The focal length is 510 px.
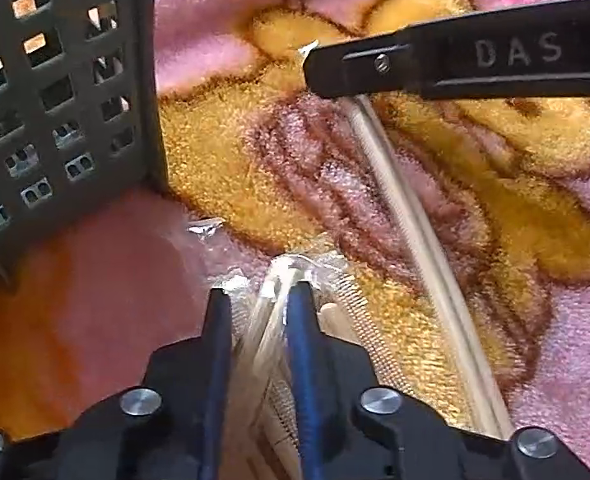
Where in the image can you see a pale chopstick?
[403, 205]

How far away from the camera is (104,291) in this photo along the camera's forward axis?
0.127 m

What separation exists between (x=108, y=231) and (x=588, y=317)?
151mm

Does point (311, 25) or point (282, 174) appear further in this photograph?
point (311, 25)

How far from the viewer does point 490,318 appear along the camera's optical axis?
0.462ft

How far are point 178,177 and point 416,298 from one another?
7.8cm

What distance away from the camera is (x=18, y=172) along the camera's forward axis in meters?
0.101

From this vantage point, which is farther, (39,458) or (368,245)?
(368,245)

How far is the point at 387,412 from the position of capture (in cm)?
7.5

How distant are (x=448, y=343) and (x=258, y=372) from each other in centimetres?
5.1

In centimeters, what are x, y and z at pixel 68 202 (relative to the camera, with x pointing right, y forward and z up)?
(-5.8, 12.0, 0.9)

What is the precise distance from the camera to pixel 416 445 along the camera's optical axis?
0.068 meters

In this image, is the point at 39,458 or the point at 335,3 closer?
the point at 39,458

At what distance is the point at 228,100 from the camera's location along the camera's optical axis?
0.167 m

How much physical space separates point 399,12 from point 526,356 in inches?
6.08

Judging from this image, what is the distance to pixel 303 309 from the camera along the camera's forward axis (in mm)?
113

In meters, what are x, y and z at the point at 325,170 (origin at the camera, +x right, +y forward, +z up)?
(0.010, 0.158, 0.022)

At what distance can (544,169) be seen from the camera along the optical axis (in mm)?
173
